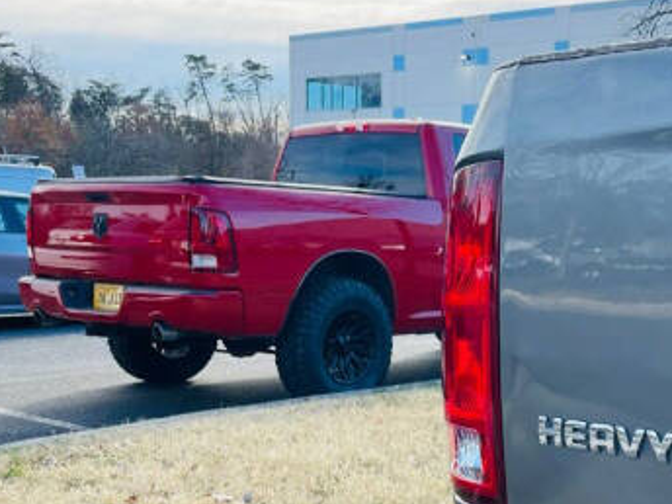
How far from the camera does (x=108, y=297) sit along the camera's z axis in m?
7.38

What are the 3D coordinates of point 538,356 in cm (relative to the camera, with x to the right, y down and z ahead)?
(33, 17, 186)

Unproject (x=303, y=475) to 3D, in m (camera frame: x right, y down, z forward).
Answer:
(-0.14, 0.98, 5.06)

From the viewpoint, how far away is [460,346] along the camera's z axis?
202 cm

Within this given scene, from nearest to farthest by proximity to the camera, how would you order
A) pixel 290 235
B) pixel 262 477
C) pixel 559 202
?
pixel 559 202 < pixel 262 477 < pixel 290 235

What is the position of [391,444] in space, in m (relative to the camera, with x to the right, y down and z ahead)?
(0.27, 0.94, 5.66)

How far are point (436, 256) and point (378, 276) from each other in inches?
20.1

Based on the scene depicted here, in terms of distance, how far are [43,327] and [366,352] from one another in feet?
19.0

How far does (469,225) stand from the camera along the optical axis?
6.54 ft

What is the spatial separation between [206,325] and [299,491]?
2428 millimetres

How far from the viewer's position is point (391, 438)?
5.81 metres

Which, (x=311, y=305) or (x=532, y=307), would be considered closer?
(x=532, y=307)

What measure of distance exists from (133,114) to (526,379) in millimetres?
55597

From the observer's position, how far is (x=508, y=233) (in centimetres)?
192

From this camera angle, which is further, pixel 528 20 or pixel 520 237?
pixel 528 20

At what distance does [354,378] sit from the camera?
26.3ft

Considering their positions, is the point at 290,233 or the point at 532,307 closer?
the point at 532,307

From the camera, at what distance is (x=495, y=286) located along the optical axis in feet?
6.33

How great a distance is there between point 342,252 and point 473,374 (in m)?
5.74

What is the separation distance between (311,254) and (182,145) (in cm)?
4749

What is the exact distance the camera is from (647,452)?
5.63 feet

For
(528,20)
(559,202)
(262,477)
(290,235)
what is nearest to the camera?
(559,202)

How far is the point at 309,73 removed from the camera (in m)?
59.6
